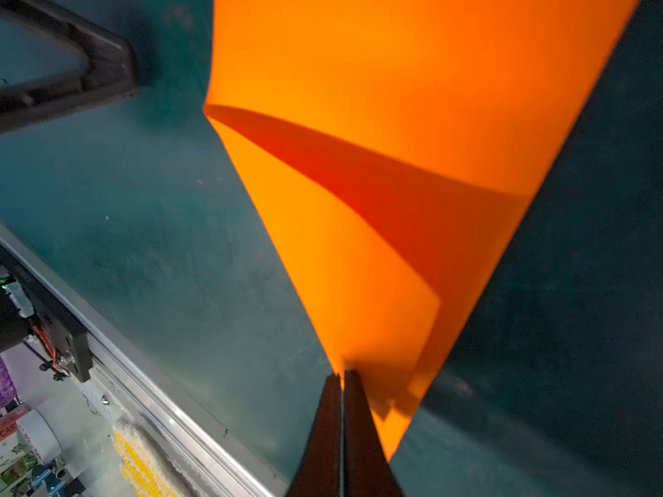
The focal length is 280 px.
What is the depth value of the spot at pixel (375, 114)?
about 6.4 centimeters
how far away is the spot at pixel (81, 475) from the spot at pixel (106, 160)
about 65.2 centimeters
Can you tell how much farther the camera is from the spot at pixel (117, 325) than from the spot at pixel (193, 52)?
about 12.5 centimeters
